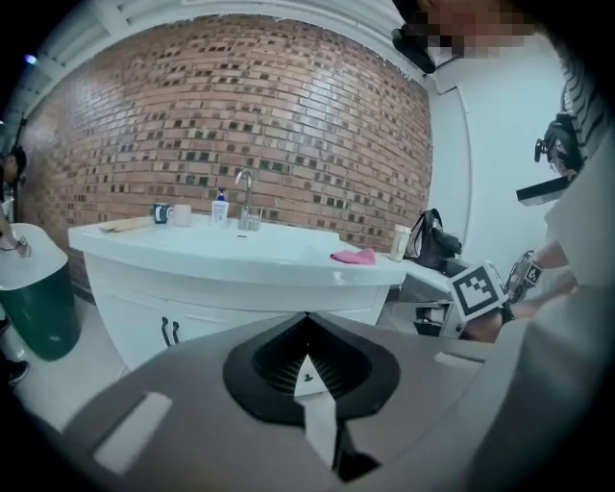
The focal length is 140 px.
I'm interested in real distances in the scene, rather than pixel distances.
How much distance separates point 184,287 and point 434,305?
481 millimetres

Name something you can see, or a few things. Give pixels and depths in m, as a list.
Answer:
- brick wall (239, 116): 0.559 m
- tap (249, 193): 0.610 m

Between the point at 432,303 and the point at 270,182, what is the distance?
759mm

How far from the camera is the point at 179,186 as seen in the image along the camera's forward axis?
564 mm

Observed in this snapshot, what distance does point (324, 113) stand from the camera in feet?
2.179

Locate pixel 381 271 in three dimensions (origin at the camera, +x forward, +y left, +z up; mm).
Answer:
(348, -193, -71)

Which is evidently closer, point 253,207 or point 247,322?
point 247,322

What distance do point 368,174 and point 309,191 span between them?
0.408 m

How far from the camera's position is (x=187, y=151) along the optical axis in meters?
0.532

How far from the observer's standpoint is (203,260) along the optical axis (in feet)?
0.768

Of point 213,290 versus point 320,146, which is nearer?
point 213,290

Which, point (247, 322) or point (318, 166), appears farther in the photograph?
point (318, 166)

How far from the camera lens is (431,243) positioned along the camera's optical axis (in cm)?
64.1

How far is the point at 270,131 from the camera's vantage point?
2.041ft

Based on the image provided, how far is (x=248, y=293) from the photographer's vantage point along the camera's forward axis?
30.4 cm

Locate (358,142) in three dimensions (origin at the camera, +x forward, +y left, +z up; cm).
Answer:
(75.8, -31.6, 62.3)

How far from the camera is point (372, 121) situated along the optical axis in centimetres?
74.5

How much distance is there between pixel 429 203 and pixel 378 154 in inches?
26.95
